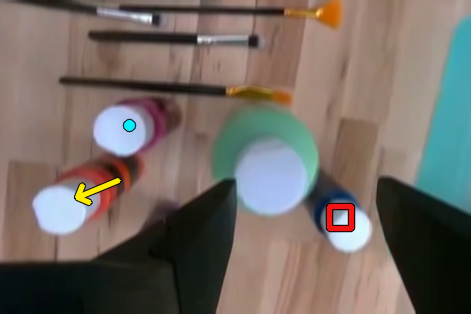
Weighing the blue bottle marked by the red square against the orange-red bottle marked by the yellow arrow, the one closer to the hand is the blue bottle.
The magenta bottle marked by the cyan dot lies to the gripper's left.
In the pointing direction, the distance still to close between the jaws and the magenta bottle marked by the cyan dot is 67 millimetres.
